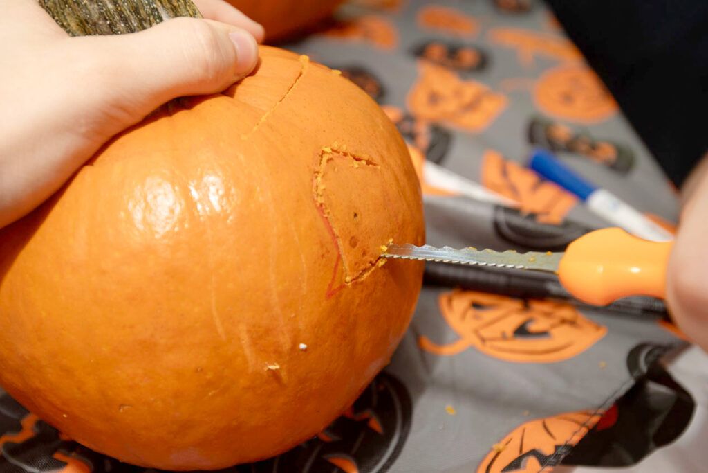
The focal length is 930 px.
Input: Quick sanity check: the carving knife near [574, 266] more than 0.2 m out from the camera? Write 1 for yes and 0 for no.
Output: 1
